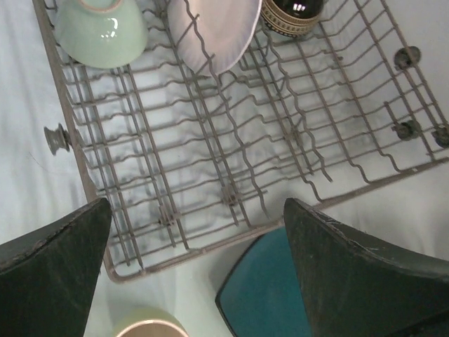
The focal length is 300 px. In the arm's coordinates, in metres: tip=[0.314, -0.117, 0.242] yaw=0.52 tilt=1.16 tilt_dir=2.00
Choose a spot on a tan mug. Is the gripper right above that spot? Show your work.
Tan mug: at (146, 316)
Going straight down, the gripper lands at: (158, 233)
Gap right in the image: about -0.015 m
Gap up in the image: about -0.078 m
Image right, in the arm's axes = (cos(yaw), sin(yaw)) = (cos(0.52), sin(0.52)) = (0.868, 0.497)
Image up, in the arm's axes = (-sin(yaw), cos(yaw)) = (-0.497, 0.868)
Move = gap right * image right + gap up * image up = -0.015 * (0.868, 0.497) + (-0.078) * (-0.497, 0.868) = (0.026, -0.075) m
Goal = tip + move = (0.314, -0.117) + (0.026, -0.075) = (0.340, -0.192) m
Length of the move = sqrt(0.026^2 + (-0.075)^2) = 0.079 m
Lined up (within 0.02 m)? 0.079 >= 0.02, so no
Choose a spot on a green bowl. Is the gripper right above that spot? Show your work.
Green bowl: at (101, 29)
Going straight down, the gripper lands at: (158, 233)
Gap right in the image: about -0.081 m
Gap up in the image: about 0.232 m
Image right, in the arm's axes = (cos(yaw), sin(yaw)) = (cos(0.52), sin(0.52)) = (0.868, 0.497)
Image up, in the arm's axes = (-sin(yaw), cos(yaw)) = (-0.497, 0.868)
Move = gap right * image right + gap up * image up = -0.081 * (0.868, 0.497) + 0.232 * (-0.497, 0.868) = (-0.186, 0.161) m
Goal = tip + move = (0.314, -0.117) + (-0.186, 0.161) = (0.128, 0.044) m
Length of the move = sqrt((-0.186)^2 + 0.161^2) = 0.246 m
Lined up (within 0.02 m)? 0.246 >= 0.02, so no
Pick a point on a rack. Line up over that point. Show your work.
Rack: at (316, 124)
Going straight down, the gripper lands at: (158, 233)
Gap right in the image: about 0.229 m
Gap up in the image: about 0.163 m
Image right, in the arm's axes = (cos(yaw), sin(yaw)) = (cos(0.52), sin(0.52)) = (0.868, 0.497)
Image up, in the arm's axes = (-sin(yaw), cos(yaw)) = (-0.497, 0.868)
Move = gap right * image right + gap up * image up = 0.229 * (0.868, 0.497) + 0.163 * (-0.497, 0.868) = (0.118, 0.255) m
Goal = tip + move = (0.314, -0.117) + (0.118, 0.255) = (0.432, 0.138) m
Length of the move = sqrt(0.118^2 + 0.255^2) = 0.281 m
Lined up before the move (within 0.02 m)? 0.281 >= 0.02, so no
